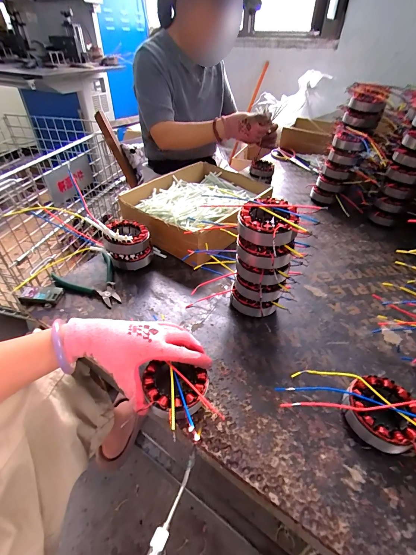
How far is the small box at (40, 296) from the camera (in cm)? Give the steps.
Edge pixels: (20, 294), (62, 296)
Actual span ≈ 7.7 cm
Span in pixels = √((62 - 20)² + (296 - 294)²) = 42 px
Focal length ≈ 280 px
Distance from the camera = focal length × actual span / span in pixels = 280 × 7.7 / 42 = 51.3 cm
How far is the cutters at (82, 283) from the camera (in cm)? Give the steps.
Edge pixels: (54, 284), (111, 261)
Actual span ≈ 11.9 cm
Span in pixels = √((111 - 54)² + (284 - 261)²) = 61 px
Distance from the camera = focal length × actual span / span in pixels = 280 × 11.9 / 61 = 54.6 cm
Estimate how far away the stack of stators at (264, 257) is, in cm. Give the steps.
Edge pixels: (270, 197), (260, 318)
Actual span ≈ 20.0 cm
Span in pixels = √((270 - 260)² + (318 - 197)²) = 121 px
Distance from the camera = focal length × actual span / span in pixels = 280 × 20.0 / 121 = 46.3 cm
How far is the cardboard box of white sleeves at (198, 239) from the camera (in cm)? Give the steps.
Edge pixels: (148, 182), (230, 246)
Actual span ≈ 26.4 cm
Span in pixels = √((230 - 148)² + (246 - 182)²) = 104 px
Distance from the camera = focal length × actual span / span in pixels = 280 × 26.4 / 104 = 71.1 cm
